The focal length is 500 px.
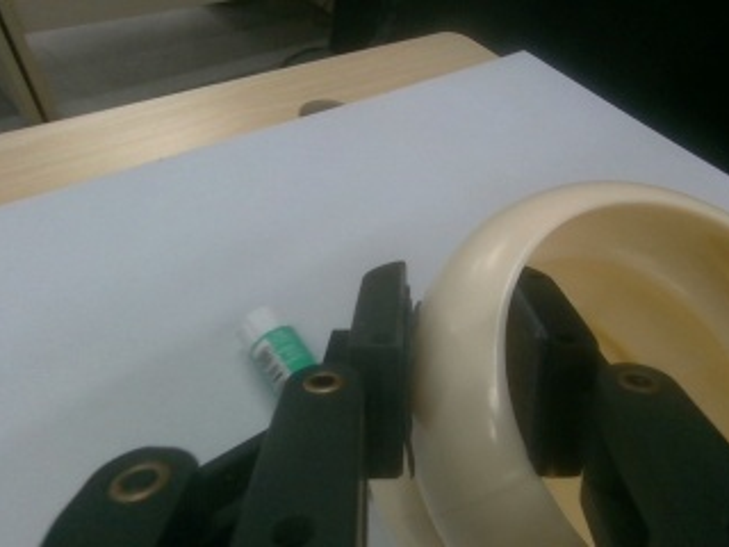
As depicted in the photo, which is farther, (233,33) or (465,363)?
(233,33)

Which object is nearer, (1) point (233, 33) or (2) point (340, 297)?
(2) point (340, 297)

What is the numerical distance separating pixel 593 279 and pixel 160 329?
21.1cm

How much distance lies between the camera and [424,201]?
347 mm

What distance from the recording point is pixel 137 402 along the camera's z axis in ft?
0.77

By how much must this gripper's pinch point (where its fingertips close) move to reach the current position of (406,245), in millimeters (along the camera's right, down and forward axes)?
(8, -26, 205)

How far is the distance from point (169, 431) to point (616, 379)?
0.686 feet

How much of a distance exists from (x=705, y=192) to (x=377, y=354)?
1.460 ft

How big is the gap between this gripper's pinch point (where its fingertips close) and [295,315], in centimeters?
17.2

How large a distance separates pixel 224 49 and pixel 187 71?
19.1 cm

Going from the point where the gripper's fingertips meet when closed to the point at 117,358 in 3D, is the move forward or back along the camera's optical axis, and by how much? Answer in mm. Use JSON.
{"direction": "forward", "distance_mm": 134}

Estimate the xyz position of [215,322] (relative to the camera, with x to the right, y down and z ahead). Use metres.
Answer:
(-0.077, 0.026, 0.265)

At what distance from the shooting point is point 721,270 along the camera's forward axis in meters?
0.10

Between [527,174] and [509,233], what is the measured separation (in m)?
0.32

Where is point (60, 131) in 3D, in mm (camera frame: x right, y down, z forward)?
(-224, -106, 384)

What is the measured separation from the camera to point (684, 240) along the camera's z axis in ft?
0.33

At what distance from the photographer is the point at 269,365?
23.1 centimetres

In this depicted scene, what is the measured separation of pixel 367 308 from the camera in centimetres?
8.5

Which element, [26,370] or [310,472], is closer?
[310,472]

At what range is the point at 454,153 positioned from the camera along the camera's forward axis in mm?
389

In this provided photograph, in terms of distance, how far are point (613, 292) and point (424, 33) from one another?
133.5cm

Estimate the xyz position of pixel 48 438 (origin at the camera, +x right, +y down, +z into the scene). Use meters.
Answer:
(-0.133, 0.070, 0.220)

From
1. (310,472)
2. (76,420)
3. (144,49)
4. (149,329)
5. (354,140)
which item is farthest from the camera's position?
(144,49)

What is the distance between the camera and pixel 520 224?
0.09 metres

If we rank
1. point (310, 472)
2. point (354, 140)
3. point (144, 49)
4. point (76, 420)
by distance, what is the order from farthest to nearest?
point (144, 49)
point (354, 140)
point (76, 420)
point (310, 472)

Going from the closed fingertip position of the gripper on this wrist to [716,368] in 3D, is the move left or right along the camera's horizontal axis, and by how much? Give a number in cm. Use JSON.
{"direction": "right", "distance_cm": 6.5}

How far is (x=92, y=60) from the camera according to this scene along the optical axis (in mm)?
1605
